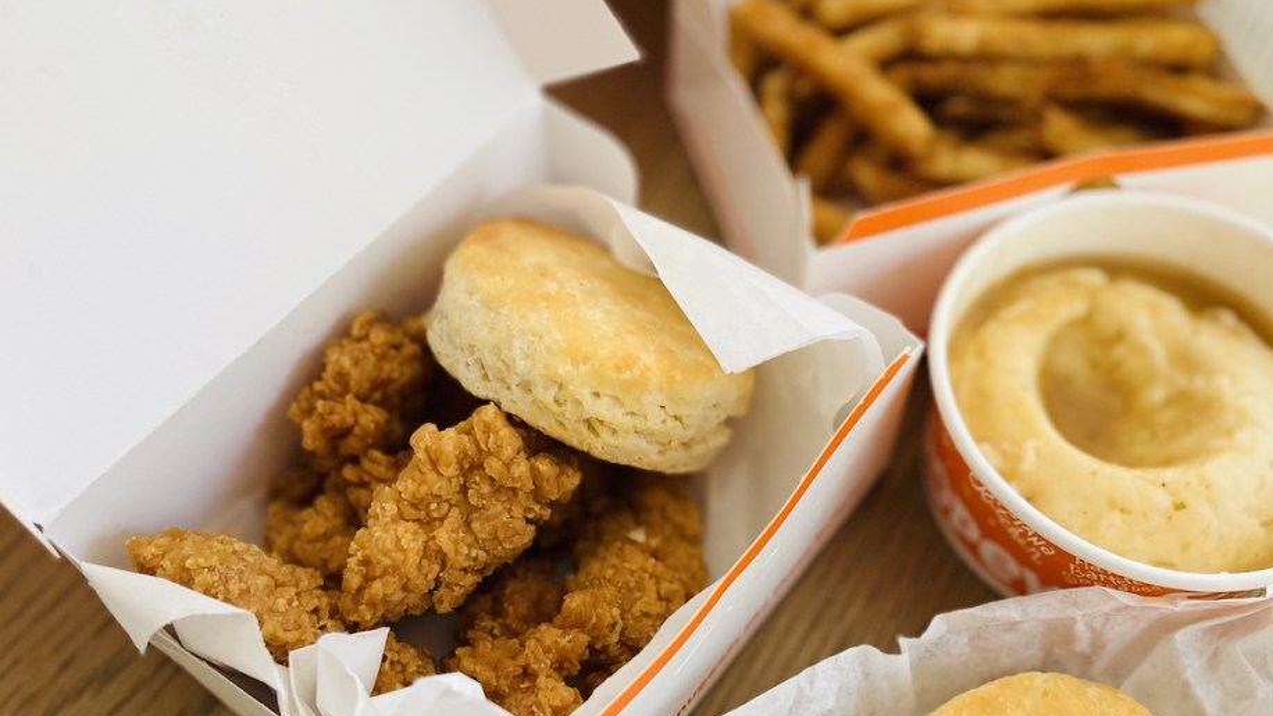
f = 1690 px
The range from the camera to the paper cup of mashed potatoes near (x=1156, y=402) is 34.3 centimeters.
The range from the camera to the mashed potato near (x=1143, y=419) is 34.4 centimeters.
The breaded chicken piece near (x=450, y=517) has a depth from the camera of 29.6 centimeters.
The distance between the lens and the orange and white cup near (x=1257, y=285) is 35.3 centimeters.
